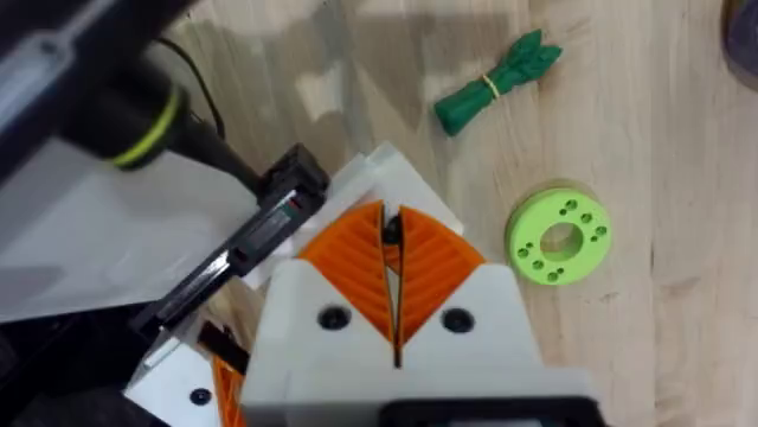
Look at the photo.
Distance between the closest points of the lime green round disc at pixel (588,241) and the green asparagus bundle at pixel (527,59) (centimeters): 8.7
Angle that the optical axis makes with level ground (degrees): 68
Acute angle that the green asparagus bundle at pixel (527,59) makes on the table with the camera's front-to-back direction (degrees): 55
